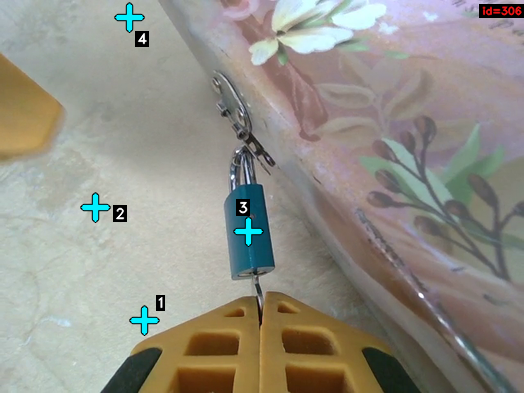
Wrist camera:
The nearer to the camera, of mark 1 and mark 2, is mark 1.
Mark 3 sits 0.09 metres from the camera.
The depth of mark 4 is 0.27 metres.
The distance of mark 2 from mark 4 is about 0.19 metres.
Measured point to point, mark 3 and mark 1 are 0.09 metres apart.
